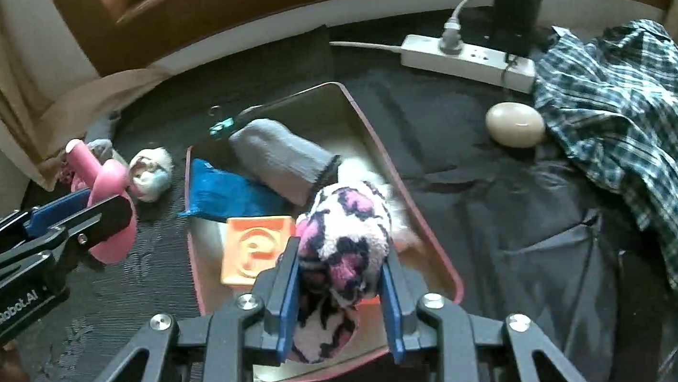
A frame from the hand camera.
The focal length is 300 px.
Let me know the depth of the grey sock near (290, 164). Answer in inches. Answer in a sentence.
Judging by eye, the grey sock near (290, 164) is 10 inches from the camera.

Would you mind estimating how wide the grey sock near (290, 164) is? Answer in inches. Answer in a sentence.
The grey sock near (290, 164) has a width of 2 inches.

